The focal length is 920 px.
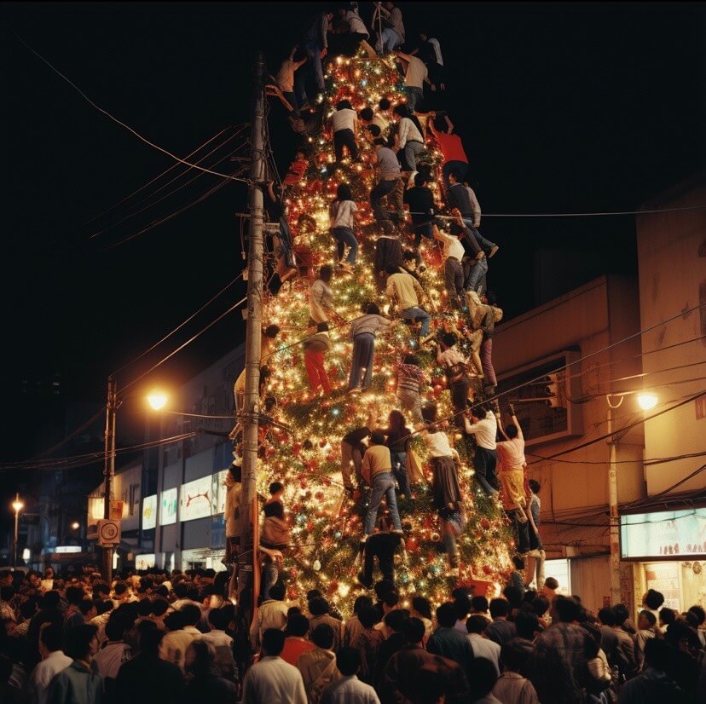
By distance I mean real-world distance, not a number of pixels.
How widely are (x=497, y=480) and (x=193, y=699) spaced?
32.4ft

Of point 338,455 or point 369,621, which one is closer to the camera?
point 369,621

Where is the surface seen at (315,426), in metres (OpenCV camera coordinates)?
(-0.67, 1.32, 16.17)

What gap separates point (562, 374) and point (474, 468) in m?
10.9

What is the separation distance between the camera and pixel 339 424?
1600 centimetres

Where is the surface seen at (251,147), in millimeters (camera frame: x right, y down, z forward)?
(-1801, -3624, 16188)

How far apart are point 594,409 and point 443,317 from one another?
10.0 metres

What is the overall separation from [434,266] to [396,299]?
1838mm

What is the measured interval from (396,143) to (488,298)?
3.52 meters

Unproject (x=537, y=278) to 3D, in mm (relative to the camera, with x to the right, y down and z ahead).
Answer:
(6170, -2465, 30609)

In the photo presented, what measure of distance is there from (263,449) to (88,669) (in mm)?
9419

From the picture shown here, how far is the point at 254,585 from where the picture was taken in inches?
543

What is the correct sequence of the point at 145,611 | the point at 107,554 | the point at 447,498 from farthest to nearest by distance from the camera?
the point at 107,554 > the point at 447,498 > the point at 145,611

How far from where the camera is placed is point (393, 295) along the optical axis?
16094 millimetres

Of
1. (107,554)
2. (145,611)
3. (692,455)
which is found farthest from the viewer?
(107,554)

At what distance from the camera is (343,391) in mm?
16203

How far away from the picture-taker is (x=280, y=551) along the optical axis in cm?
1486

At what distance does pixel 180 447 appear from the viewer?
57.8m

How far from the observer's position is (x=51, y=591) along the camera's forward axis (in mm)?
12625

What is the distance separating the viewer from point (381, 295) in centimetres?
1666

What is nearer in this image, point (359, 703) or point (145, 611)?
point (359, 703)

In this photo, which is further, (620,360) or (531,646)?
(620,360)

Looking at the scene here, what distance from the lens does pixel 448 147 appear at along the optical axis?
1859 centimetres
